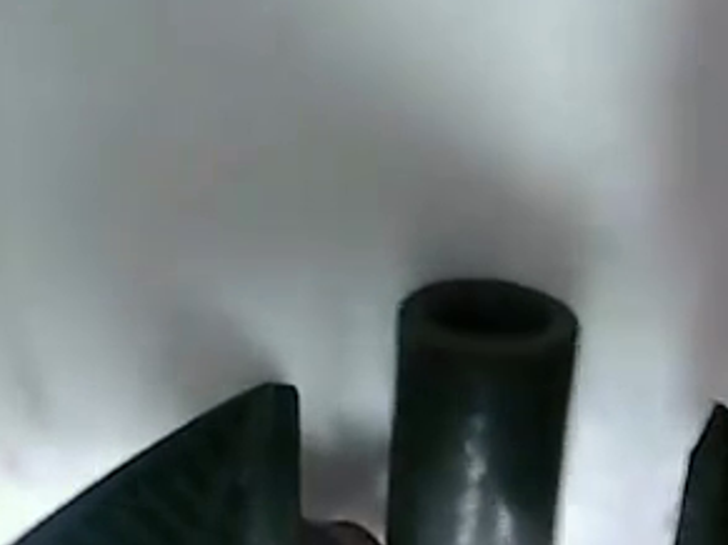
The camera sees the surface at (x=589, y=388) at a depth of 14.2 cm.
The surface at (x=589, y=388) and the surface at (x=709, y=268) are 2.1 cm apart.
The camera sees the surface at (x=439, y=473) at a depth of 12.3 cm.
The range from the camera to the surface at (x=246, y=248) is 12.9 cm.
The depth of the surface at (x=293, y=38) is 12.2 cm.
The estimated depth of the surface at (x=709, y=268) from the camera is 13.9 cm.
